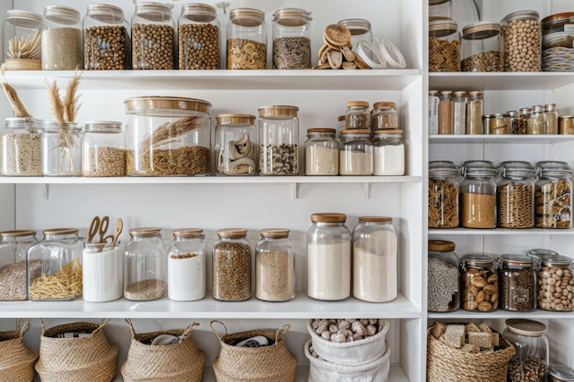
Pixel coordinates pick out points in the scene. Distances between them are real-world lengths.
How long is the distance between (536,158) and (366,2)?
0.98 metres

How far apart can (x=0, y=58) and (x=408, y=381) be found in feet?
6.69

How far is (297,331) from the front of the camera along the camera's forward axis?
1829mm

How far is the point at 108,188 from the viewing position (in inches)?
71.1

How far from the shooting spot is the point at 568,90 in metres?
1.67

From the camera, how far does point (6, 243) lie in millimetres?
1642

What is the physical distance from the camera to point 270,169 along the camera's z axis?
1562mm

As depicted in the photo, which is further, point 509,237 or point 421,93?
point 509,237

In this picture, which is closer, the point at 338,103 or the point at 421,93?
the point at 421,93

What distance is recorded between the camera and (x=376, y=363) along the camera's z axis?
1533 mm

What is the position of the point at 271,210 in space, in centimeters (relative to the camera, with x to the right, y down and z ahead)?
(-7, 8, 181)

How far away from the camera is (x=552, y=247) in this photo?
1.78 m

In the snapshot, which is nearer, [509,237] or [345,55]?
[345,55]

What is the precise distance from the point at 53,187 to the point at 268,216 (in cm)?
93

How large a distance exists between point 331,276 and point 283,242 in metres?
0.22

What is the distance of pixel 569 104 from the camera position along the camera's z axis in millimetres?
1653

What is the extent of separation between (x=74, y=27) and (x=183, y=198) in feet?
2.52

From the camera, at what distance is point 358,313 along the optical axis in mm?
1511

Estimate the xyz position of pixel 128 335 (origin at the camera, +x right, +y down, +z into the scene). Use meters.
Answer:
(-0.69, 0.63, 1.83)

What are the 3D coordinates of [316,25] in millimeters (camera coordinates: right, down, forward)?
(128, -710, 1800)

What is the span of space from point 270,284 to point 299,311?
6.3 inches
